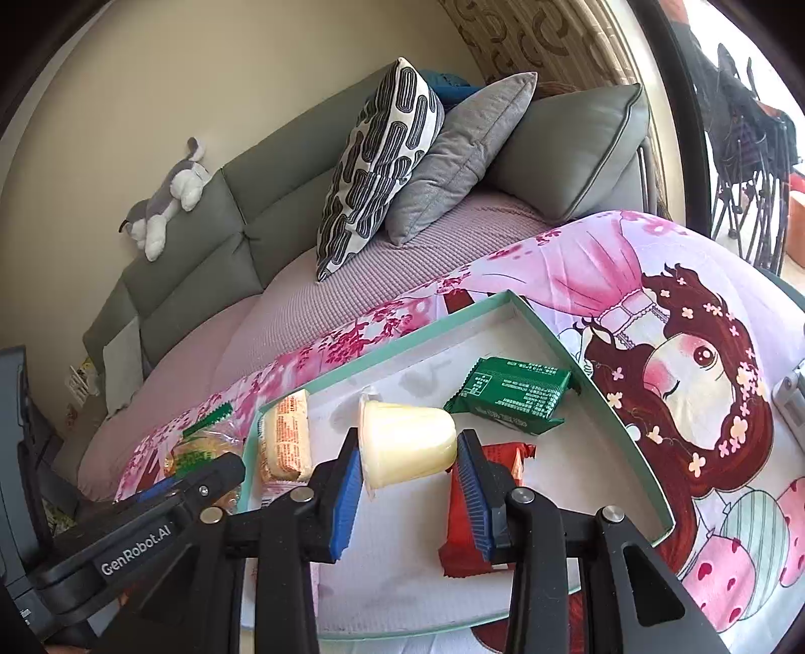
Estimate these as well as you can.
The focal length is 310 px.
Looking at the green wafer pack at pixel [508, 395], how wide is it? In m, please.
0.044
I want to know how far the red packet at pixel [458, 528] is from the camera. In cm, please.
13.8
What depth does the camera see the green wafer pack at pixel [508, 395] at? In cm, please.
18.4
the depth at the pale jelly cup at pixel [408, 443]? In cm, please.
10.9
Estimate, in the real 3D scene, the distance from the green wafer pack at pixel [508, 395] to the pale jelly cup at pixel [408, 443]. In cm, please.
9.8
